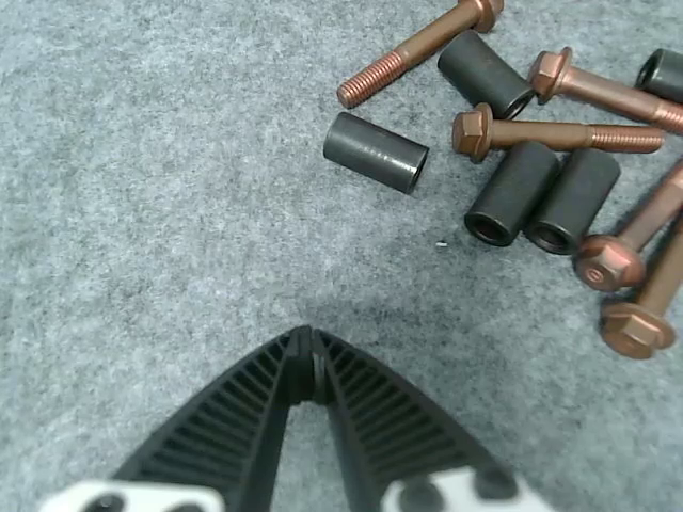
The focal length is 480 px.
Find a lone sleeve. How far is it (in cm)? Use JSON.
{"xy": [376, 153], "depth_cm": 16.4}
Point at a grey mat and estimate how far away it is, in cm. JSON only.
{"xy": [129, 213], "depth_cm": 17.5}
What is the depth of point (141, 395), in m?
0.155
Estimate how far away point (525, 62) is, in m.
0.194
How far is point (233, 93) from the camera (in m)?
0.191
